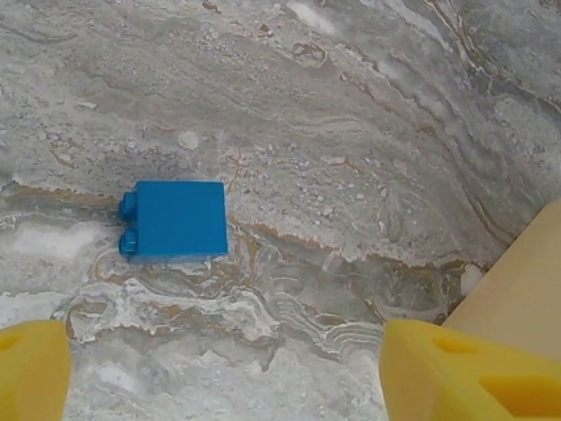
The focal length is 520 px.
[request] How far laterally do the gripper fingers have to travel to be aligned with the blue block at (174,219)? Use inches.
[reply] It's 0.8 in to the left.
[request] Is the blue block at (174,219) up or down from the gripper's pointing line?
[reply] Go down.
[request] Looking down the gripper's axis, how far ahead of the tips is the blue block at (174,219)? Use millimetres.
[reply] 116 mm along the approach axis.
